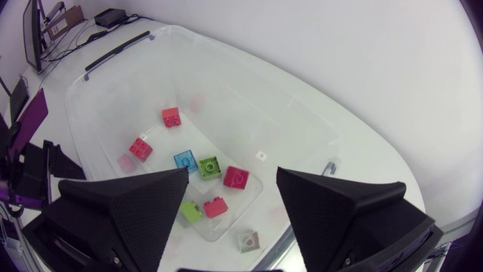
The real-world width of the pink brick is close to 36 mm.
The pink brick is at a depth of 260 mm.
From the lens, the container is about 194 mm away.
